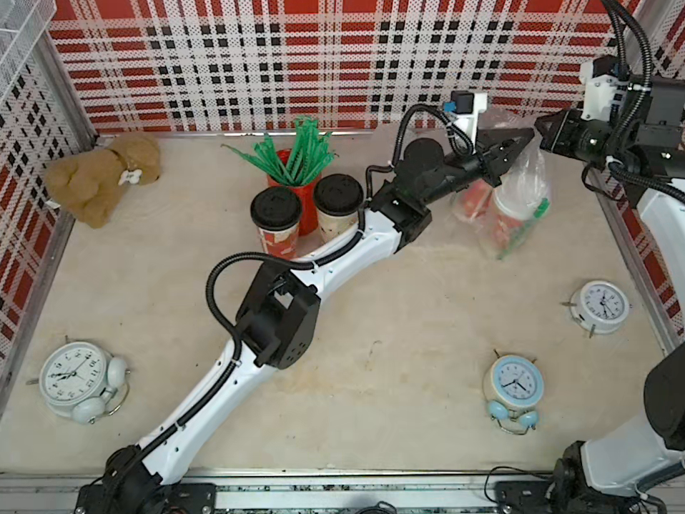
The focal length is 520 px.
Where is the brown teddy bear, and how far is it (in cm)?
(90, 184), 99.3 cm
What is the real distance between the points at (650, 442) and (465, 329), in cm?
41.1
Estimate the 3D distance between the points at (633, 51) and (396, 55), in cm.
47.1
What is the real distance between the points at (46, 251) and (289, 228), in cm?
56.3
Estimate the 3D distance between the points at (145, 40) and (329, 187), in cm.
51.2
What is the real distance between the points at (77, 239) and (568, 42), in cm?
108.3
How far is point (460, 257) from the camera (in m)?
1.018
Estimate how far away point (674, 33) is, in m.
0.967
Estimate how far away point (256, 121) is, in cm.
127.1
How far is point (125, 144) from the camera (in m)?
1.066
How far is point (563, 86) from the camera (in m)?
1.171
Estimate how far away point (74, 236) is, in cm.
106.6
